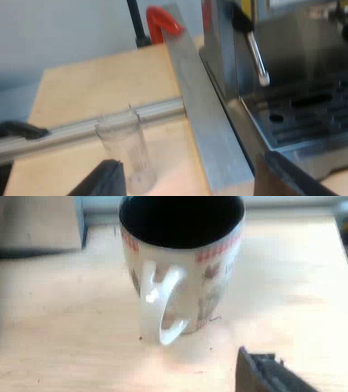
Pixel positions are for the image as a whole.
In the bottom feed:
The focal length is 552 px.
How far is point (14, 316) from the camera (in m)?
0.450
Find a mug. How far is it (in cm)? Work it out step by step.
Location: (181, 257)
Opposite edges: (127, 266), (238, 250)
Span in the image = sqrt((238 - 127)^2 + (266 - 250)^2) = 112 px
Actual span ≈ 7.3 cm
Distance from the camera = focal length * actual span / span in the image = 552 * 7.3 / 112 = 36.0 cm
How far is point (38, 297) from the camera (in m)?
0.463
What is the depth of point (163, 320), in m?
0.389
